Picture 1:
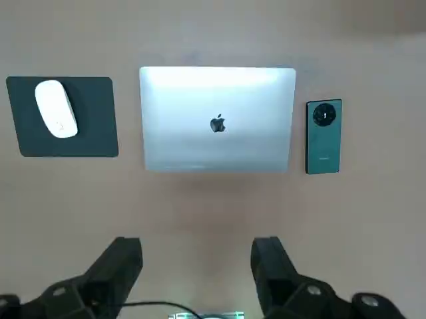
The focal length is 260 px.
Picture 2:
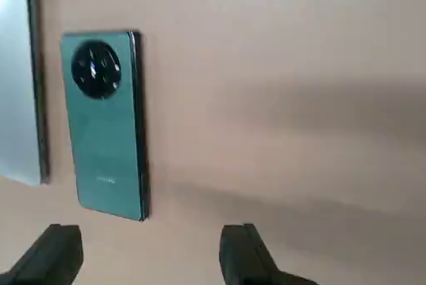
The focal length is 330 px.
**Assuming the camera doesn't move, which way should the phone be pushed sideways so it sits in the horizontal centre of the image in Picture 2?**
Right.

